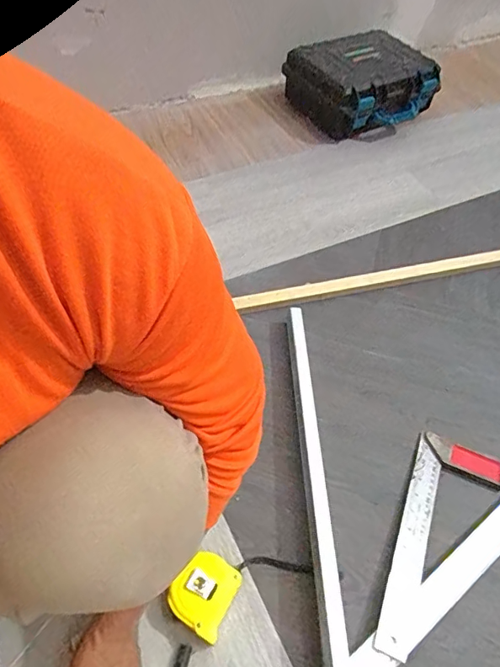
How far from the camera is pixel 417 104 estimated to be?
1.173m

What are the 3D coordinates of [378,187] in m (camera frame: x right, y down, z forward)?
(0.279, -0.318, 1.041)

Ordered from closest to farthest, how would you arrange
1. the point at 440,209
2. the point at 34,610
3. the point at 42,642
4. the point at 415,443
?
the point at 34,610 < the point at 42,642 < the point at 415,443 < the point at 440,209

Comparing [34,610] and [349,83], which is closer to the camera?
[34,610]

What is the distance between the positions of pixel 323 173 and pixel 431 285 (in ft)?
1.253

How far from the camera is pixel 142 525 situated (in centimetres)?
26.4

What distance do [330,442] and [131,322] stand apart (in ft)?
1.669

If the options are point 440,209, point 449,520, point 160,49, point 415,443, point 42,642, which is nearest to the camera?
point 42,642

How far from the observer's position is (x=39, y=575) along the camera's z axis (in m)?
0.242

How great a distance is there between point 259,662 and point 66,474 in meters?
0.424

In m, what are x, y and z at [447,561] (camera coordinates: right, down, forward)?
(0.251, 0.289, 0.607)

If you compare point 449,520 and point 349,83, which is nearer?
point 449,520

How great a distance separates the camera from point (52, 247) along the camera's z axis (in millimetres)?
223

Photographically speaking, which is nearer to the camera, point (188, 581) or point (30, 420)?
point (30, 420)

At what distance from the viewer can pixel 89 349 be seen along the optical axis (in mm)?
262

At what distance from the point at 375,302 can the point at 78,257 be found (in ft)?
2.333

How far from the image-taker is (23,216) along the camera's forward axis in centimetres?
21.0

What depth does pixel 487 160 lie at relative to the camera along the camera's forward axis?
3.450 feet

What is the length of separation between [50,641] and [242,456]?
1.136ft

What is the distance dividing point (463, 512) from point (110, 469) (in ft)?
1.809

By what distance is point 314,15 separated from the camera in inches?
45.45

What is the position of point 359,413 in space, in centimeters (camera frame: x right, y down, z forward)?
(16.8, 12.3, 73.7)

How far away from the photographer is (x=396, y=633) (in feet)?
1.792
